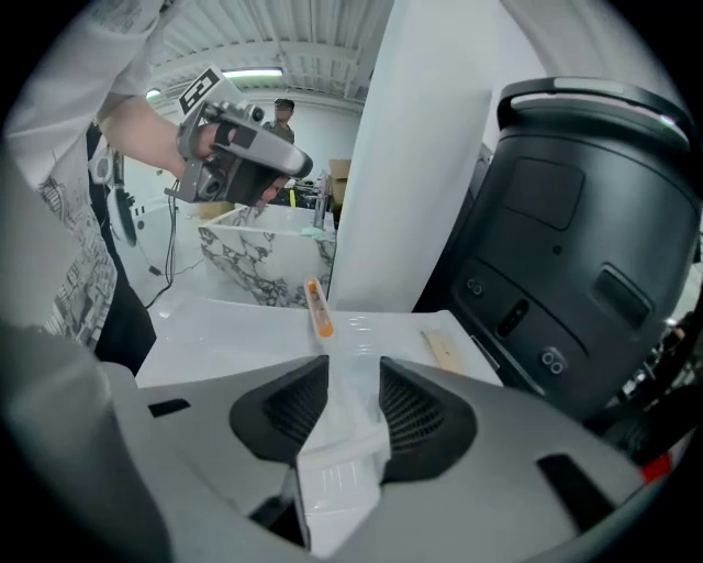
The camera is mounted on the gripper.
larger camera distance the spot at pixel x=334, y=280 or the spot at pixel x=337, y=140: The spot at pixel x=337, y=140
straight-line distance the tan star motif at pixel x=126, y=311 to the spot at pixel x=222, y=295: No tan star motif visible
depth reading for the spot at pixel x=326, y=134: 2313 mm
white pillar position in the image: x=406, y=144
